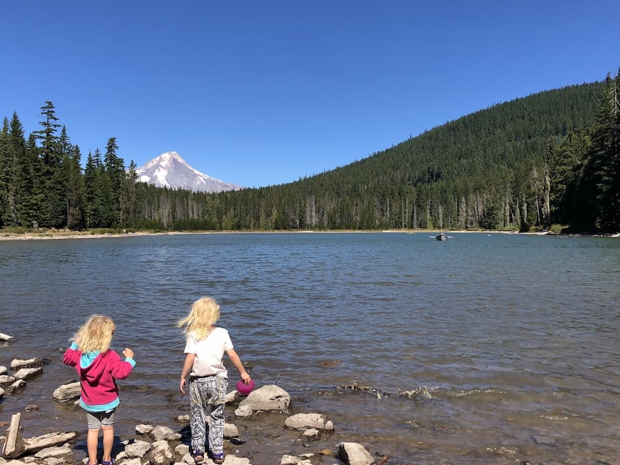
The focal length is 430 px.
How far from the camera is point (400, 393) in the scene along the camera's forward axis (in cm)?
916

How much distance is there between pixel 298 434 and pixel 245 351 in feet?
17.5

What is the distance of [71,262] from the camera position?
132 ft

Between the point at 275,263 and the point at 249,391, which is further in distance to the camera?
the point at 275,263

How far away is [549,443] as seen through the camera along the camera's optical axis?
22.9ft

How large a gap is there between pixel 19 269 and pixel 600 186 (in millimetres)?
79282

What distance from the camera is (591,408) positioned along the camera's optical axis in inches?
325

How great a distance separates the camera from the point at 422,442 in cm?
701

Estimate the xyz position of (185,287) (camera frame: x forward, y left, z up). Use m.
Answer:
(25.46, 7.50, -3.31)

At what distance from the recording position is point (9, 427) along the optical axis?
692 cm

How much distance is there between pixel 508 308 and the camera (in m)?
17.5

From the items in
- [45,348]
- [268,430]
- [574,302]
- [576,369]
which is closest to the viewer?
[268,430]

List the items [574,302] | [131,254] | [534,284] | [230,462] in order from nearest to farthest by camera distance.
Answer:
[230,462], [574,302], [534,284], [131,254]

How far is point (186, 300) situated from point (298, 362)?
36.6ft

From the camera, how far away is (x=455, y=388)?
9.41m

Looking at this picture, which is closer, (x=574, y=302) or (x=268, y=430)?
(x=268, y=430)

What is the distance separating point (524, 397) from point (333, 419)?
4071mm

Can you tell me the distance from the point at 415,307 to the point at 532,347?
616cm

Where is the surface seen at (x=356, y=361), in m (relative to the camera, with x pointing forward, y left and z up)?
(11.29, -1.21, -3.41)

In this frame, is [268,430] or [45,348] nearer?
[268,430]

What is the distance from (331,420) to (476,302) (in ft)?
42.3

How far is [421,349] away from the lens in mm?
12101

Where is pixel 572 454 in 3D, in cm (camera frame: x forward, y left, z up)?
(662, -403, -341)
